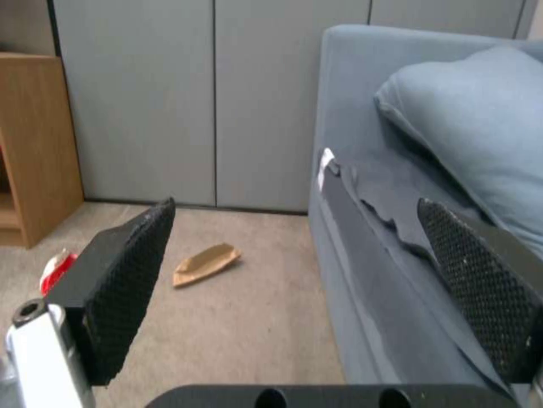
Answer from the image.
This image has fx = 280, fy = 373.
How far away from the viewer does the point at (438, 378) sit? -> 29.9 centimetres
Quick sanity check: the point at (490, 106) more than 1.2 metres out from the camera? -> no
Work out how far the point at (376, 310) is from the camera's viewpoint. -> 43.1 centimetres
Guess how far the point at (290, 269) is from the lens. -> 92.3 centimetres
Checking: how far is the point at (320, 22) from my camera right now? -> 100.5 centimetres
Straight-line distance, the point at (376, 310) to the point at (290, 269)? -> 50.4 centimetres
